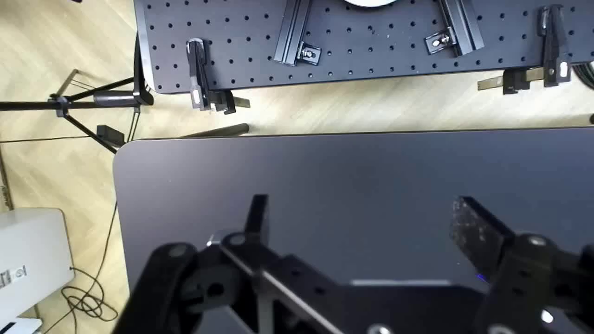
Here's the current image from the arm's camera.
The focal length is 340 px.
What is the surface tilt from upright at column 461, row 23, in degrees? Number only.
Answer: 78
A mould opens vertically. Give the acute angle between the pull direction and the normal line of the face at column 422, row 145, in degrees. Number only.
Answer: 0
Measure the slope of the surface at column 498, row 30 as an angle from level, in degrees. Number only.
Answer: 2
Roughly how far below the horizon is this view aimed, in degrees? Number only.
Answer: 78
